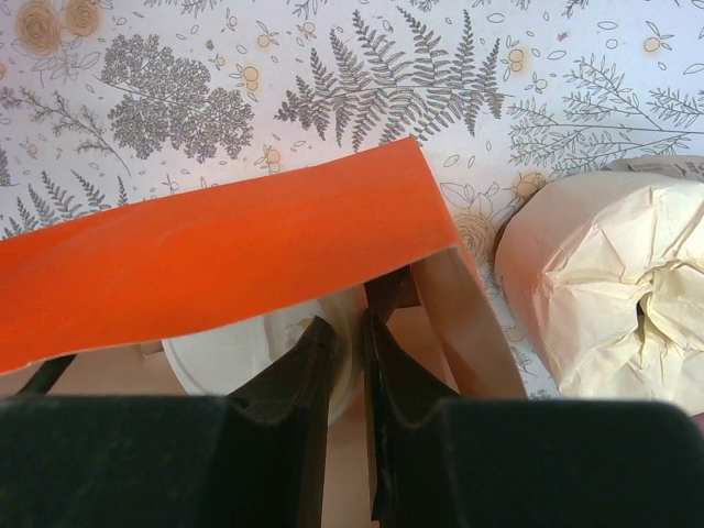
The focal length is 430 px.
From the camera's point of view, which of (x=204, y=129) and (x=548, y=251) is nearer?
(x=548, y=251)

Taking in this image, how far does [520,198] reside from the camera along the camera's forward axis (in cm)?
29.4

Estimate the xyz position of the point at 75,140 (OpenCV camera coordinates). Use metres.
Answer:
(-0.225, -0.105, 0.347)

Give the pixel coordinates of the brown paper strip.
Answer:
(473,330)

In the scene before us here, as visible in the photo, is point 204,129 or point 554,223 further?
point 204,129

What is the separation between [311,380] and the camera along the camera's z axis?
0.291 feet

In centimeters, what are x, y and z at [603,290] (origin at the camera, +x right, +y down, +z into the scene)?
(10.3, 0.9, 17.6)

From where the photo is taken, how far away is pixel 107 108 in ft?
1.103

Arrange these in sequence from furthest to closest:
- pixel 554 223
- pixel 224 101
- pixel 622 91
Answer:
pixel 224 101 > pixel 622 91 > pixel 554 223

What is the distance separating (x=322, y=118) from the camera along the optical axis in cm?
30.7

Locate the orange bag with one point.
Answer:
[220, 264]

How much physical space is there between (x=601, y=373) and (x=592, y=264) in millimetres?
52

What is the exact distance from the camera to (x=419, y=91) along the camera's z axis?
0.954 feet

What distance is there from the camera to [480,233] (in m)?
0.303

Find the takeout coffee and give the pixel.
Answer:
[237,352]

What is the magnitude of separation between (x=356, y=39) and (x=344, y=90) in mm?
34

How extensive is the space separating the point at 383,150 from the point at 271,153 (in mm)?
85

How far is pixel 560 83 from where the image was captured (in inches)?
10.78

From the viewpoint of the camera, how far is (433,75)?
28.7cm

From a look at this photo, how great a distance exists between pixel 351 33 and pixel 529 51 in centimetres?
11.7
